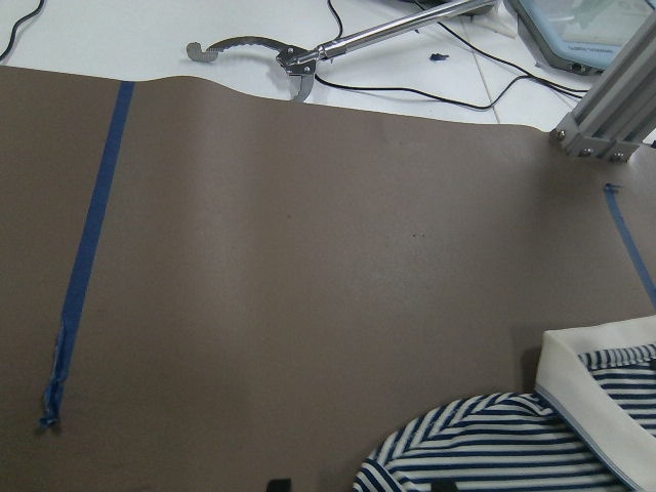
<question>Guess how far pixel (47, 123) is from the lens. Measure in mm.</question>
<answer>Roughly 326 mm from the viewpoint.</answer>
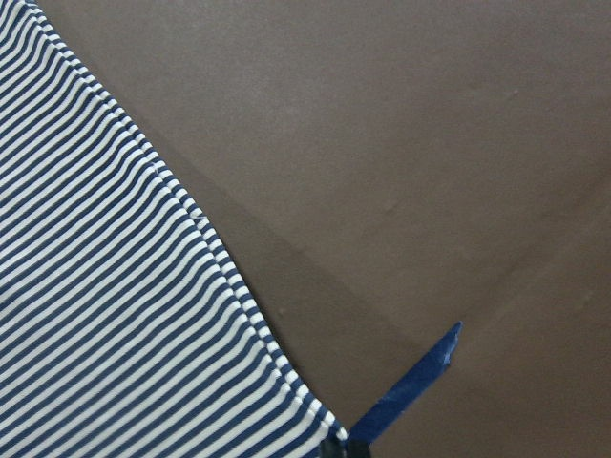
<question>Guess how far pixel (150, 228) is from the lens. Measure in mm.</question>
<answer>Roughly 206 mm from the viewpoint.</answer>
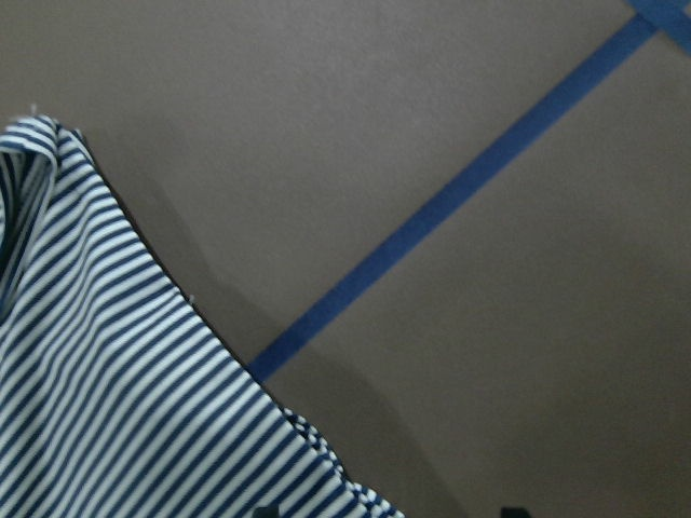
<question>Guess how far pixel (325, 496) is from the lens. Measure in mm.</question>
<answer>Roughly 175 mm from the viewpoint.</answer>
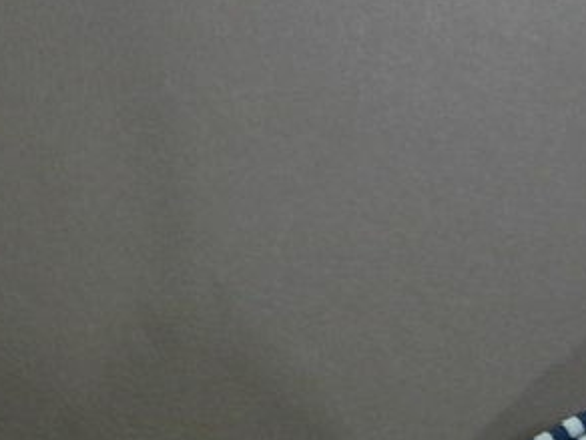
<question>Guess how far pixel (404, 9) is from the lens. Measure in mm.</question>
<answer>Roughly 179 mm from the viewpoint.</answer>
